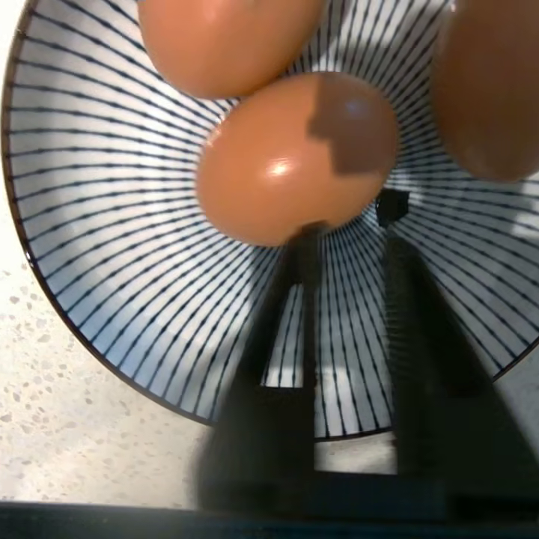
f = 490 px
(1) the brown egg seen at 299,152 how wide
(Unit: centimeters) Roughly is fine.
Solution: ~4 centimeters.
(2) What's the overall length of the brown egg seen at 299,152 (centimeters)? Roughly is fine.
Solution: ~5 centimeters.
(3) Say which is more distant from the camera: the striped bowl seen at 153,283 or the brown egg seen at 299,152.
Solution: The striped bowl.
